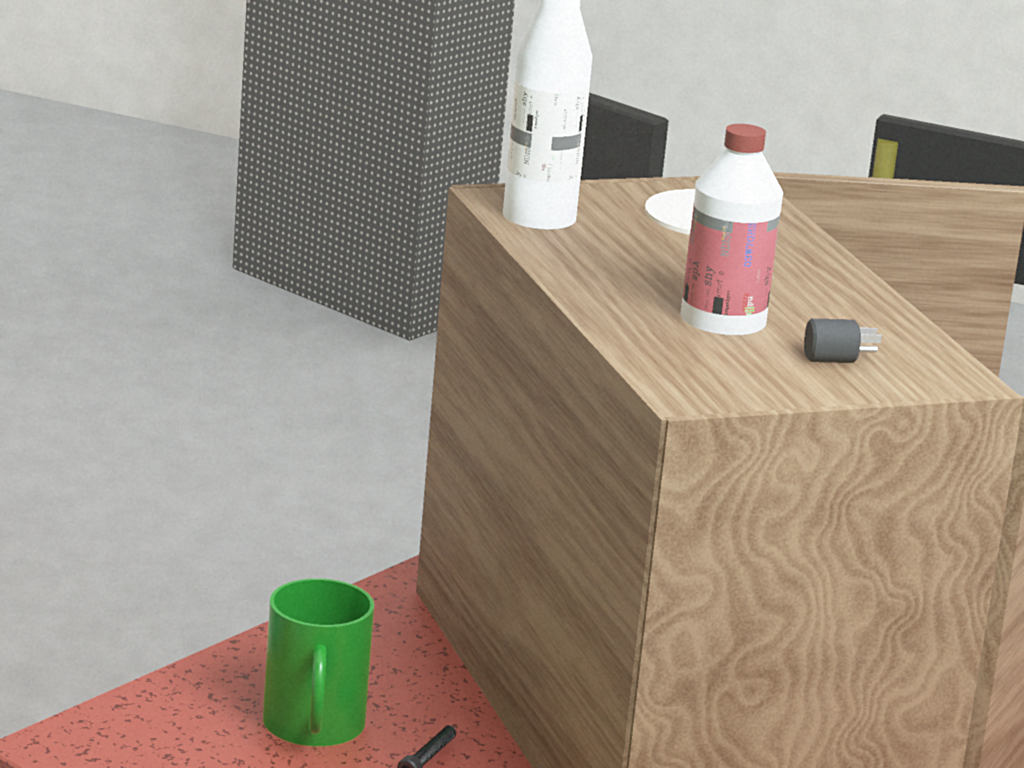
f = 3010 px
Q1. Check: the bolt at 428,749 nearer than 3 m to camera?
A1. Yes

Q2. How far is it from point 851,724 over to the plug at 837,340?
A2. Approx. 0.29 m

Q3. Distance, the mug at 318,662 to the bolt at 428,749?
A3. Approx. 0.12 m

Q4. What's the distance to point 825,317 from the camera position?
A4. Approx. 2.31 m

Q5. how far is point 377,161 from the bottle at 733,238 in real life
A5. Approx. 3.12 m

